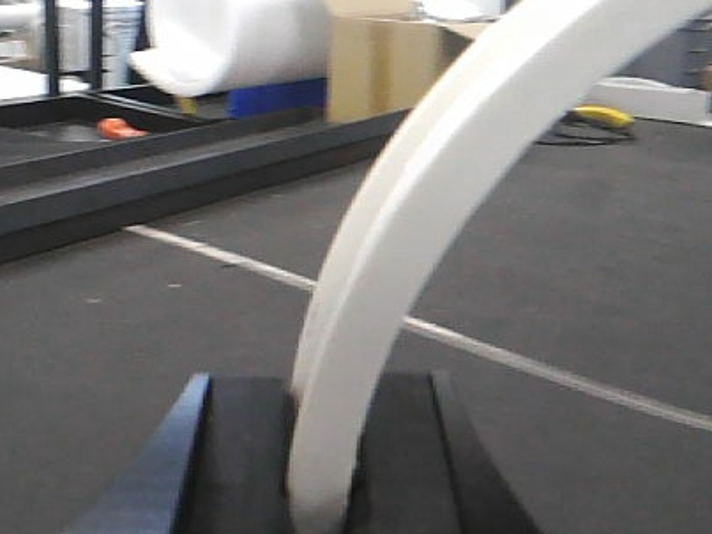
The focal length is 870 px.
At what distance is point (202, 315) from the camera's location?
3.231 ft

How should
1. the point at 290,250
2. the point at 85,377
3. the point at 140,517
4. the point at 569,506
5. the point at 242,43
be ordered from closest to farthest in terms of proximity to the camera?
the point at 140,517
the point at 569,506
the point at 85,377
the point at 290,250
the point at 242,43

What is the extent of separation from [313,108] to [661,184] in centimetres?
78.3

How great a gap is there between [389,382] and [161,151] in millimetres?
1490

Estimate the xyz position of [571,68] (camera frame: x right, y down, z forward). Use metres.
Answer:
(0.021, -0.020, 0.086)

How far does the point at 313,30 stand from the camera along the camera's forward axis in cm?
190.8

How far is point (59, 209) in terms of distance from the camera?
1162mm

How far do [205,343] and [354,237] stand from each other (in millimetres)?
837

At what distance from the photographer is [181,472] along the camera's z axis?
98 millimetres

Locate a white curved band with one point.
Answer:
(465, 135)

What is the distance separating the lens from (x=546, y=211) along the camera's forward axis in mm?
1424

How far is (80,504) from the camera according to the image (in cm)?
65.9

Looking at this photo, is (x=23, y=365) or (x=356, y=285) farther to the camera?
(x=23, y=365)

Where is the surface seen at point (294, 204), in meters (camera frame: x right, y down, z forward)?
(-0.098, -0.099, 1.374)

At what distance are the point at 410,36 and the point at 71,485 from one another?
1257mm

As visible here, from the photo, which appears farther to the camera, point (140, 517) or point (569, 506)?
point (569, 506)

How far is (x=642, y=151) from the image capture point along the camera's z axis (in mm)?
1733

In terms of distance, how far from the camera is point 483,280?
3.695ft
